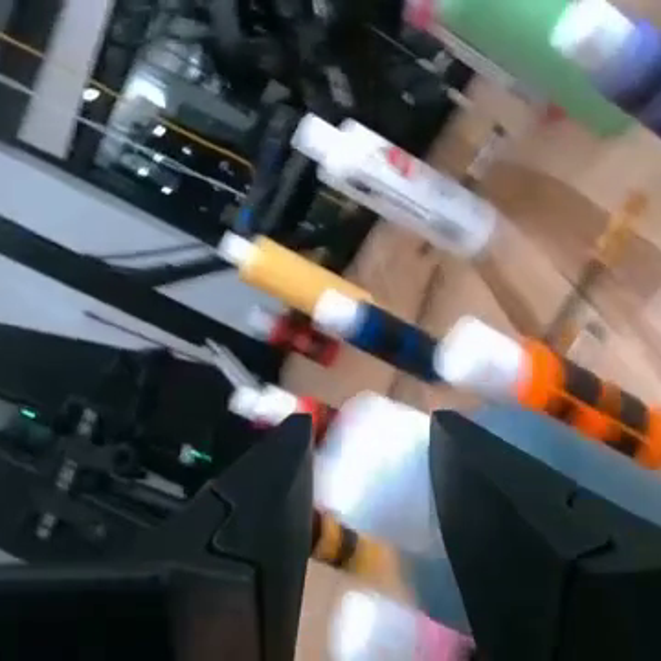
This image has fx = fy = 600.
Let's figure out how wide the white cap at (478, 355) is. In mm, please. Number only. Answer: 33
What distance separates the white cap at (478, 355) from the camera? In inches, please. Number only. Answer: 8.6
